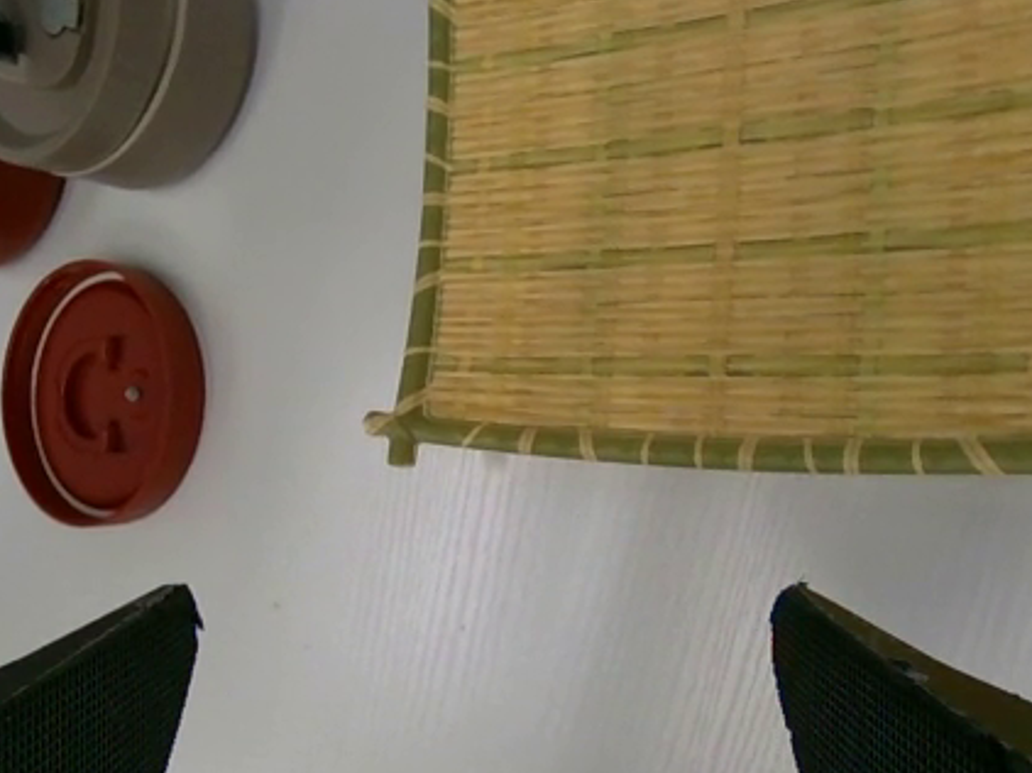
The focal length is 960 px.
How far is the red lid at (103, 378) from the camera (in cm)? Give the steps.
Real span ≈ 11.3 cm
Opposite edges: (103, 262), (103, 522)
Span in pixels = 522 - 262 = 260 px
Distance from the camera = focal length · real span / span in pixels = 960 · 11.3 / 260 = 41.7 cm
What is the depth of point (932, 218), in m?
0.25
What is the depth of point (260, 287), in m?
0.39
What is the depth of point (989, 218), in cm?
24.4
